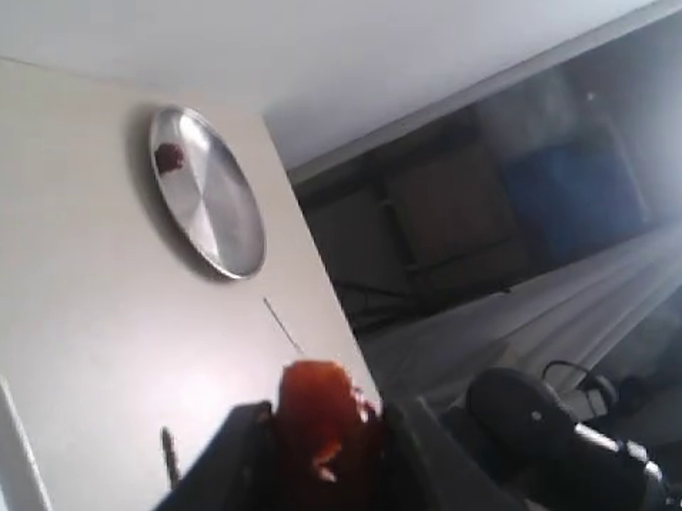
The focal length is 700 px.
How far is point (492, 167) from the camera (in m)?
3.329
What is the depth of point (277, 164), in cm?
100.2
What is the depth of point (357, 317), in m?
2.627
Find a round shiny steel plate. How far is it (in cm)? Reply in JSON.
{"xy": [211, 211], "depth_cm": 76.1}
